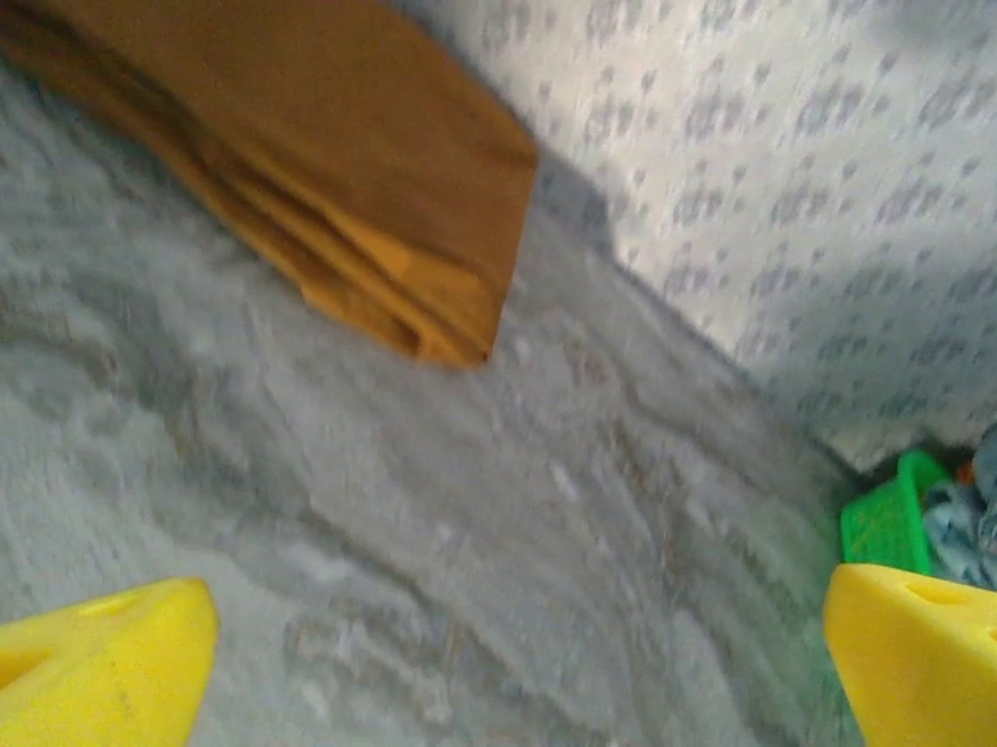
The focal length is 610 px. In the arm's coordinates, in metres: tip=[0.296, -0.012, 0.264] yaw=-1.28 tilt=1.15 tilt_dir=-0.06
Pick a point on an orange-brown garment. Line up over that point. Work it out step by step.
Orange-brown garment: at (320, 123)
Going straight down, the gripper lands at: (164, 708)
Error right in the image: about -0.014 m, ignoring height (the point only appears right of the landing spot because of the viewpoint)
Error up in the image: about 0.327 m
Image right, in the arm's axes = (cos(yaw), sin(yaw)) = (cos(-1.28), sin(-1.28)) = (0.287, -0.958)
Image up, in the arm's axes = (-sin(yaw), cos(yaw)) = (0.958, 0.287)
Move = error right * image right + error up * image up = -0.014 * (0.287, -0.958) + 0.327 * (0.958, 0.287) = (0.309, 0.107) m
Goal = tip + move = (0.296, -0.012) + (0.309, 0.107) = (0.605, 0.095) m
Distance to move = sqrt(0.309^2 + 0.107^2) = 0.327 m
Lined up before the move (within 0.02 m)? 0.327 >= 0.02, so no
